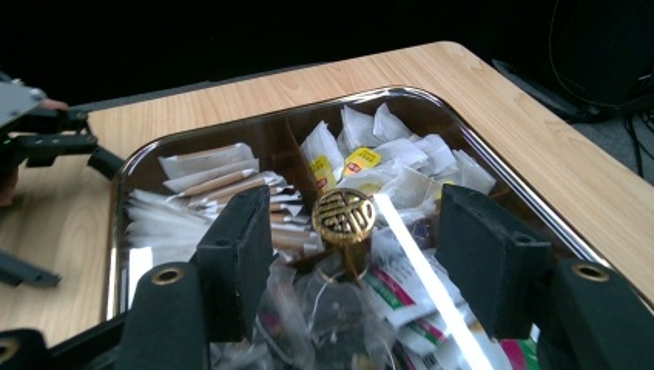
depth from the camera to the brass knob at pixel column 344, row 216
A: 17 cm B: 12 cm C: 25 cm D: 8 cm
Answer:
A
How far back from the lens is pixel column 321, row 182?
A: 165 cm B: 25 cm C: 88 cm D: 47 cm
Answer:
B
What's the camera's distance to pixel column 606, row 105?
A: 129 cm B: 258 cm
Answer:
A
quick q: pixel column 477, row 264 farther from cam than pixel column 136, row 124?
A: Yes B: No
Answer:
B
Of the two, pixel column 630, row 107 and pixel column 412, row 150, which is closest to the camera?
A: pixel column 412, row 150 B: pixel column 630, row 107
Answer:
A
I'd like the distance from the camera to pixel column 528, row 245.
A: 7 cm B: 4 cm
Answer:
A
